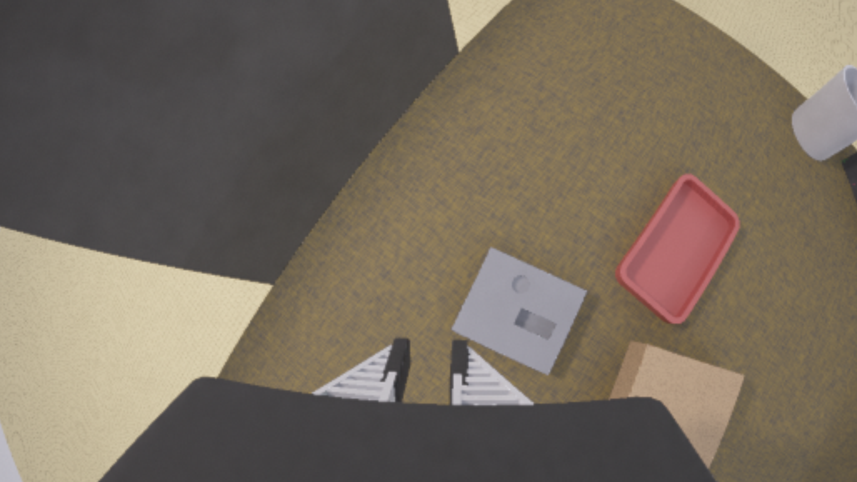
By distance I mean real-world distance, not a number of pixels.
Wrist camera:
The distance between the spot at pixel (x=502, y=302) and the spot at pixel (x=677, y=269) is 7 inches.
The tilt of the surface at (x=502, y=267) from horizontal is 0°.
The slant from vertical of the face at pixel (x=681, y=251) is 90°.
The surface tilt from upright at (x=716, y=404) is 90°.
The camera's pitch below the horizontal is 74°.
